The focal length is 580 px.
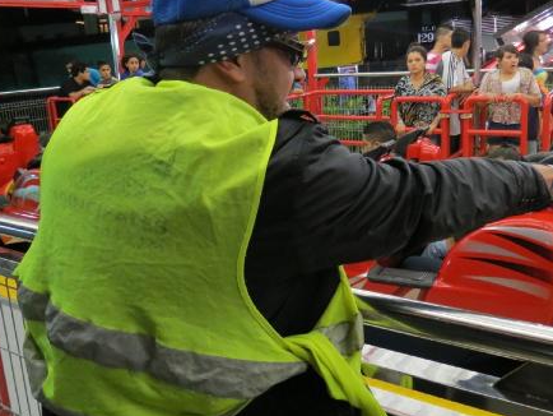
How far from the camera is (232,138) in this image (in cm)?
80

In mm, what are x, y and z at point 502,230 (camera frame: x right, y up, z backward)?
(1017, -99, -2608)

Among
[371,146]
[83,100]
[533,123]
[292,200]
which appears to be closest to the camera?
[292,200]

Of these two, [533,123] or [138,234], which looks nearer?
[138,234]

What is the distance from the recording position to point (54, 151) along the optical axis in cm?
100

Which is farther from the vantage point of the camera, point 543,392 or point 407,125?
point 407,125

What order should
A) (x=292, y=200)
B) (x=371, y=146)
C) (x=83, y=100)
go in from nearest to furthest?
(x=292, y=200)
(x=83, y=100)
(x=371, y=146)

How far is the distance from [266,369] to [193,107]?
39 centimetres

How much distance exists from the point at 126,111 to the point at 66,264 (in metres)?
0.26

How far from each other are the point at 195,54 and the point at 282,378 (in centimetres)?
53

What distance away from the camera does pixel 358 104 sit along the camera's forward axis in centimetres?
868

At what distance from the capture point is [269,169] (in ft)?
2.67

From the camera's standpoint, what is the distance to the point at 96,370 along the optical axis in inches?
34.6

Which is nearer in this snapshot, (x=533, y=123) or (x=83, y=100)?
(x=83, y=100)

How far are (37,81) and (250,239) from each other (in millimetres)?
18391

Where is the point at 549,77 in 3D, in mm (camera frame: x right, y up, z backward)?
(3731, 1783, -7799)

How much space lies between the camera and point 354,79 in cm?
1126

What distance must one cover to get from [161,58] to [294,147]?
1.15 ft

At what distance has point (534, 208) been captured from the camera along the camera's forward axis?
100cm

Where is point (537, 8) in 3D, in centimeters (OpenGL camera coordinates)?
(592, 452, -1289)

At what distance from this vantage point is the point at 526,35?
21.2ft

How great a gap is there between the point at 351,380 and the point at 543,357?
354 mm

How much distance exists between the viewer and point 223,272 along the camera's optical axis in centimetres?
82
